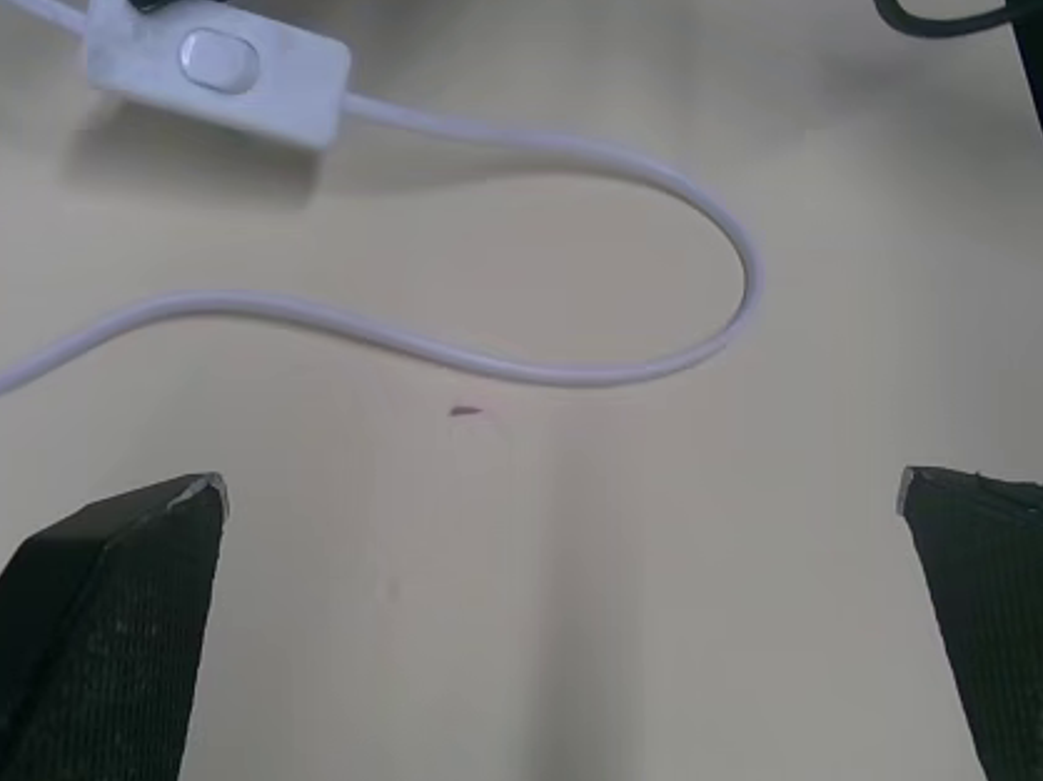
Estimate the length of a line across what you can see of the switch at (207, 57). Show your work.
Physical size ≈ 1.8 cm
Edge pixels: (180, 48), (258, 74)
Size in pixels = √((258 - 180)² + (74 - 48)²) = 82 px
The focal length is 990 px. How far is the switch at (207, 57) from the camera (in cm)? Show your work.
Depth = focal length × physical size / size in pixels = 990 × 1.8 / 82 = 21.7 cm
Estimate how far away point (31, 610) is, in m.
0.069
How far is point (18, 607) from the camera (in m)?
0.069
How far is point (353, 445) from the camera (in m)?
0.199
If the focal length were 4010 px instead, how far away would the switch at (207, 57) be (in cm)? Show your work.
Depth = focal length × physical size / size in pixels = 4010 × 1.8 / 82 = 88.0 cm
